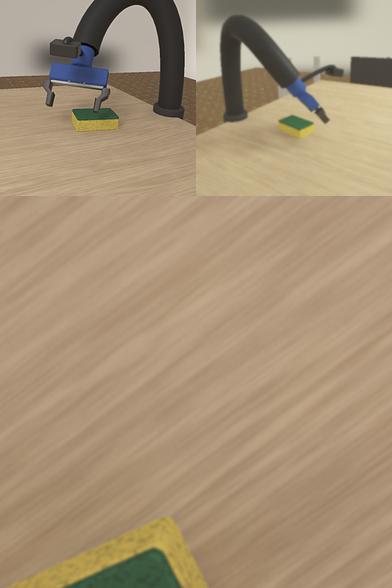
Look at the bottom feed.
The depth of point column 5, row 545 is 18.6 centimeters.
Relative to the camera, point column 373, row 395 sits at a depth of 17.5 centimeters.
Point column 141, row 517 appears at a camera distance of 18.3 centimeters.
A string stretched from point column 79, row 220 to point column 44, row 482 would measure 7.6 centimeters.
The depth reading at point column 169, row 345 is 17.7 centimeters.
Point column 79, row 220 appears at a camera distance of 17.6 centimeters.
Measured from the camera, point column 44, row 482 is 18.4 centimeters away.
